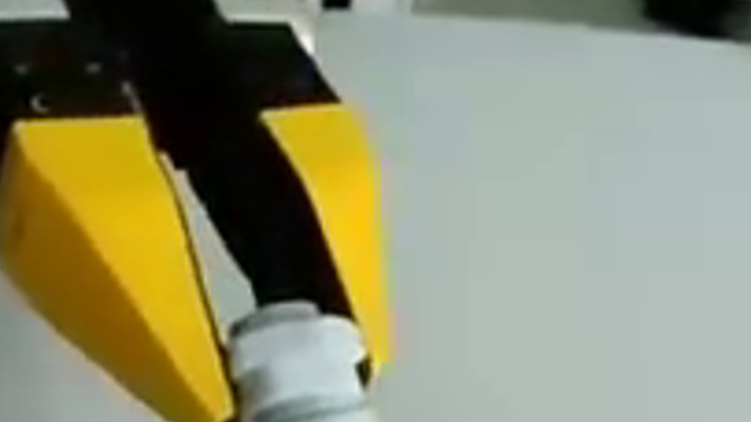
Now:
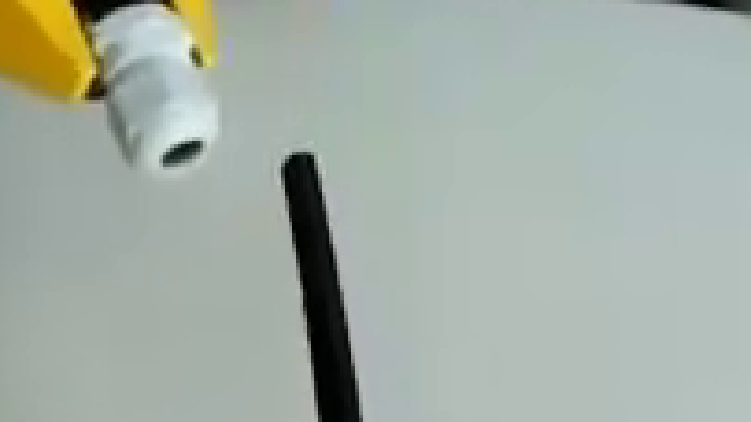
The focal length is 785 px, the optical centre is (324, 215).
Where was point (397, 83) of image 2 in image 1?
[414, 120]
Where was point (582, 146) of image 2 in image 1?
[593, 178]
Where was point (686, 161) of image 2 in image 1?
[692, 191]
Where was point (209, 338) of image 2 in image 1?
hidden
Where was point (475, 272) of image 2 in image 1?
[495, 300]
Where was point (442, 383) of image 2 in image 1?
[468, 405]
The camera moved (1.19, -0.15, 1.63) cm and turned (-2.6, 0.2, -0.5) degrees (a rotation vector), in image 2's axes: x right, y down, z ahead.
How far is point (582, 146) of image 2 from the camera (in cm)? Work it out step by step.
Match in image 1: (593, 178)
Lens distortion: too large to triangulate
Depth ≈ 48.6 cm
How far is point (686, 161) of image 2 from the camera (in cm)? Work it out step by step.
Match in image 1: (692, 191)
Lens distortion: too large to triangulate
Depth ≈ 50.1 cm
